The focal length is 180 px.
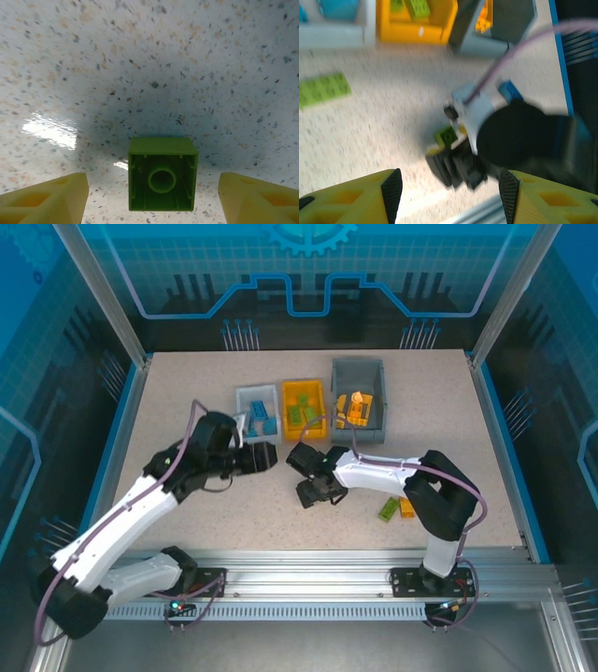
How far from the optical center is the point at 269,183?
0.076 meters

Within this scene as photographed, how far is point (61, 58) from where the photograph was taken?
9.3cm

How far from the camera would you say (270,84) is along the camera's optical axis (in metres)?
0.098

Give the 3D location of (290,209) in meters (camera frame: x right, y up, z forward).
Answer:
(0.045, -0.030, 0.058)

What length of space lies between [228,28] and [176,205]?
3.63 inches

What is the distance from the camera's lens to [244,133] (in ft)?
0.342

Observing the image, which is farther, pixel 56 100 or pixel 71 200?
pixel 56 100

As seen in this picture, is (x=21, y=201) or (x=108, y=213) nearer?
(x=21, y=201)

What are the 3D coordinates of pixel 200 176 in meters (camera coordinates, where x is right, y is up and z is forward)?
(0.030, -0.038, 0.110)

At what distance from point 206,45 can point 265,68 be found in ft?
0.112

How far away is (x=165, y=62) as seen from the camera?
9.5 cm

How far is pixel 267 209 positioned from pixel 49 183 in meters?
0.083

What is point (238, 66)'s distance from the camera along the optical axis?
0.096 m

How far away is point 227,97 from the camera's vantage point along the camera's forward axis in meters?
0.099

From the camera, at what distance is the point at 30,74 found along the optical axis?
9.5 cm

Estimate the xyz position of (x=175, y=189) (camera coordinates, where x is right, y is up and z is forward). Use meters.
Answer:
(0.014, -0.040, 0.097)

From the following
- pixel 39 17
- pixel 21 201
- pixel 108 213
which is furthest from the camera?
pixel 108 213

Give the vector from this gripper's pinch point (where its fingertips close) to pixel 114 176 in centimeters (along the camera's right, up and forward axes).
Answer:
(-2.3, -0.3, 1.6)

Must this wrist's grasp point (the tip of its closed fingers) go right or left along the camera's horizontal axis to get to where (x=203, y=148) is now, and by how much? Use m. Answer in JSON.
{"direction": "right", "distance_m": 0.029}

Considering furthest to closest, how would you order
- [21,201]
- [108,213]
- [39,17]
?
[108,213], [39,17], [21,201]

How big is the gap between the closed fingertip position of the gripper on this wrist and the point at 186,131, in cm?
3.3

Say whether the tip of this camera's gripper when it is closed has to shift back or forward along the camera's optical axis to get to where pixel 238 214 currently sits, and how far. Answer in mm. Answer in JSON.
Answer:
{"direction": "back", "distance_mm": 19}

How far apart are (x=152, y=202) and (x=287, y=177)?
3.38 inches

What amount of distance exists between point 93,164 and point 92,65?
0.187ft

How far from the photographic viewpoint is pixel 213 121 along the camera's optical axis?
102mm

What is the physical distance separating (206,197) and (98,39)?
0.365 ft

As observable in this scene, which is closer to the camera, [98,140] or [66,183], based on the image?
[66,183]
